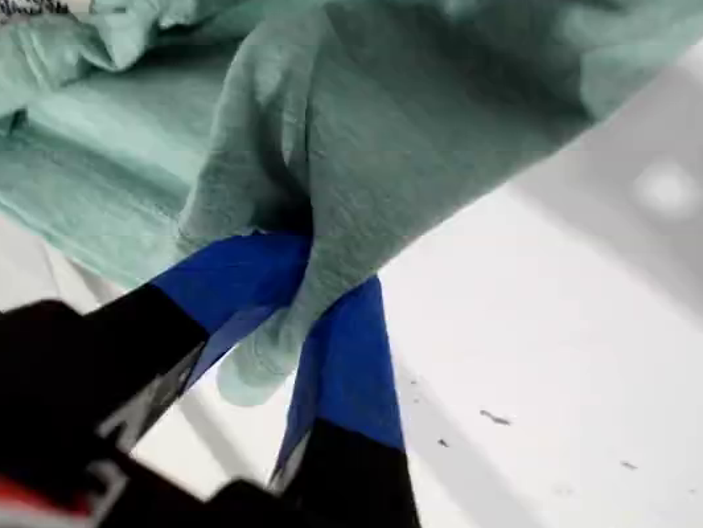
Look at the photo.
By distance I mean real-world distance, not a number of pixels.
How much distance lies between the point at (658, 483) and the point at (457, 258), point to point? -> approx. 95mm
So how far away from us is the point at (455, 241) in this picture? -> approx. 218mm
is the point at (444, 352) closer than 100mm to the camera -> no
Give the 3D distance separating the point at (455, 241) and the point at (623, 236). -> approx. 53mm
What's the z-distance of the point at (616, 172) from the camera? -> approx. 177mm
